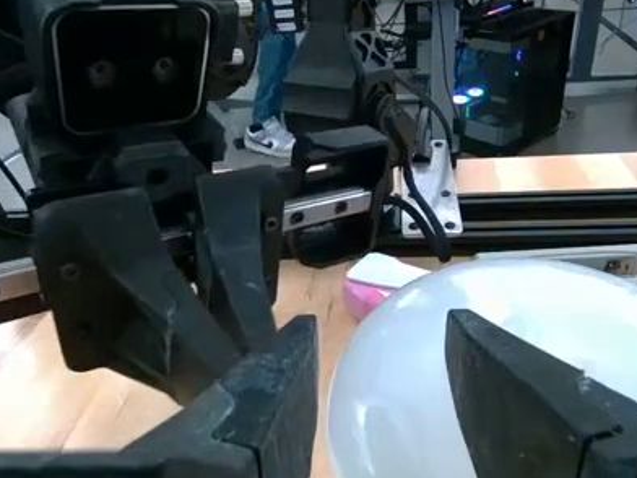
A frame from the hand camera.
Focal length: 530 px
Please estimate the fingertips' distance from the dome @ 629,345. Give it in cm. 6.5 cm
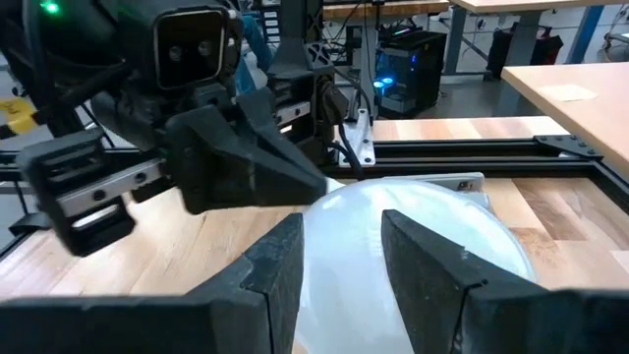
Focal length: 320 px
Please estimate the fingertips' distance from the dome @ 346,251. Give it in cm. 2.0 cm
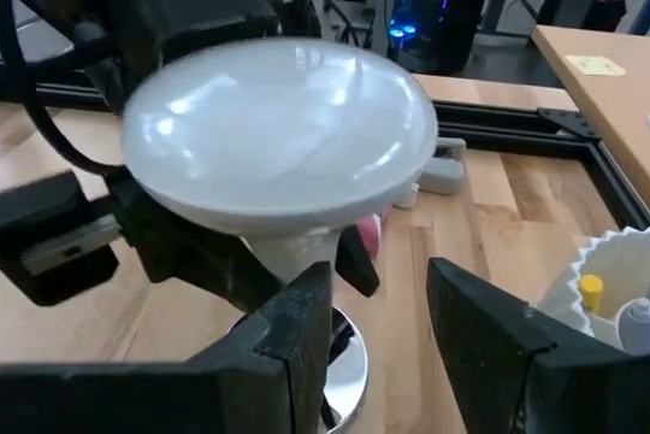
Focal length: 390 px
Please estimate the fingertips' distance from the shiny socket. Give it in cm. 15.9 cm
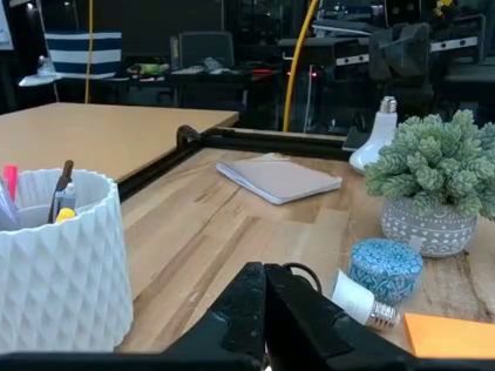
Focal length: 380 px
Please estimate the fingertips' distance from the sticky note @ 460,338. Give it in cm. 26.8 cm
